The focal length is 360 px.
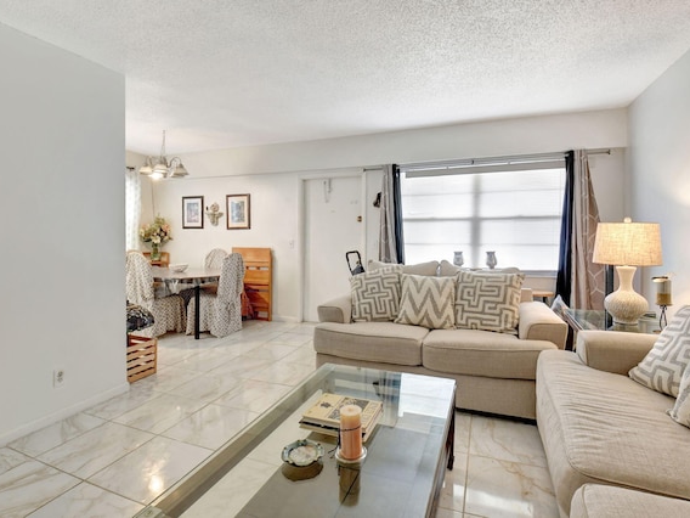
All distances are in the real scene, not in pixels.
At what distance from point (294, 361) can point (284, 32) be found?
261 centimetres

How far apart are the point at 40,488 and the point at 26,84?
2210mm

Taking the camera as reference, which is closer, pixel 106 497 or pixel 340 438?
pixel 340 438

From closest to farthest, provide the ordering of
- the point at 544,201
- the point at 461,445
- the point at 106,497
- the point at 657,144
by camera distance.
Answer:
the point at 106,497 → the point at 461,445 → the point at 657,144 → the point at 544,201

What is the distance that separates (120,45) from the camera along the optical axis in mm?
2405

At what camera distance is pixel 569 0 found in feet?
6.15

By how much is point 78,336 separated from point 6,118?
1.39m

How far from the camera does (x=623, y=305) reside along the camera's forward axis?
2172 millimetres

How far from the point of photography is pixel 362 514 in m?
1.08

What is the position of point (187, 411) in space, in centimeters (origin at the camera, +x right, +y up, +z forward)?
(-103, -100, 240)

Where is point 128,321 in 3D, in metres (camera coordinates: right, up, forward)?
(-1.81, -0.52, 3.07)

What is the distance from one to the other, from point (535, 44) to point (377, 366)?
7.85 ft

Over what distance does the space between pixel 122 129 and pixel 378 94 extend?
6.73 ft

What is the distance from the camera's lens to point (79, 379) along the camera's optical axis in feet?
8.16

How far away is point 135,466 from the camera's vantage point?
6.00ft

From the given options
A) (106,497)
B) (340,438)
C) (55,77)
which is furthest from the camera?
(55,77)

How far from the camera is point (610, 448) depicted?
3.74 feet

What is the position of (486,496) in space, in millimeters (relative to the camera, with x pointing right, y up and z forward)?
(630, -1053, 1579)

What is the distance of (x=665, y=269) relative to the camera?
107 inches

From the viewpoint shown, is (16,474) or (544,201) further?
(544,201)

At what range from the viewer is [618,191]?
3523 mm

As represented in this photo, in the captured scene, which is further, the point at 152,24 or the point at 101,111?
the point at 101,111

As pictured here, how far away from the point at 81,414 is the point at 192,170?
151 inches
